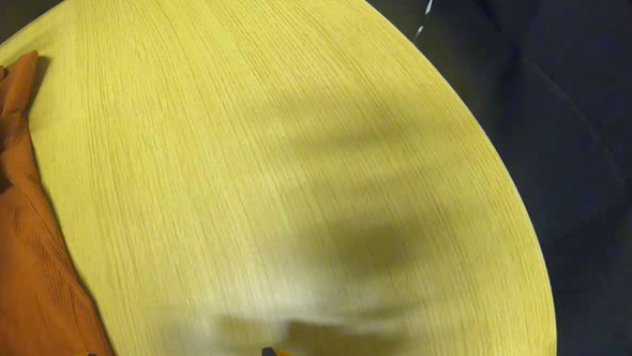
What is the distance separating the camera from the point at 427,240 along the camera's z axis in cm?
23.4

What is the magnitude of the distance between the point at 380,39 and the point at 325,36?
53 millimetres

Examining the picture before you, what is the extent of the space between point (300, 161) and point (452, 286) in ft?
0.502

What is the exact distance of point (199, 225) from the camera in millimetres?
246

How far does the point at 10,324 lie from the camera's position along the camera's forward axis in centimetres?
20.4

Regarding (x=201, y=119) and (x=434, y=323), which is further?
(x=201, y=119)

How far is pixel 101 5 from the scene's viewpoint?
14.69 inches

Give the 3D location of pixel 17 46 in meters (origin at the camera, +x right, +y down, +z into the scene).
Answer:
(-0.449, -0.269, 0.367)

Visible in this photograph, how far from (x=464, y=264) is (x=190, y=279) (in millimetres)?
202

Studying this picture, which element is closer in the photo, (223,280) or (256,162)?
(223,280)

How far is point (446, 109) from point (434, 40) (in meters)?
0.588

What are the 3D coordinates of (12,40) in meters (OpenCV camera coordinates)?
(-0.480, -0.298, 0.377)

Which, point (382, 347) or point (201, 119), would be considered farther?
point (201, 119)

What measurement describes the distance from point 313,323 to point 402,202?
112 mm

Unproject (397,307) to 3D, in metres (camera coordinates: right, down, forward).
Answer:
(0.063, 0.094, 0.219)

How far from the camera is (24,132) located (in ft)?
0.951

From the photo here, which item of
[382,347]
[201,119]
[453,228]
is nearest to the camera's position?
[382,347]

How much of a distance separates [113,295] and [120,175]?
12.1 cm

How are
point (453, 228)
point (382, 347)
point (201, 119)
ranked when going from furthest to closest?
point (201, 119)
point (453, 228)
point (382, 347)

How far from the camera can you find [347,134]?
267 millimetres

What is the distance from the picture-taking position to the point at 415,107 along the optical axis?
0.273m

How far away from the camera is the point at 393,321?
21.5 centimetres

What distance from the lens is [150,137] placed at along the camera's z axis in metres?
0.278
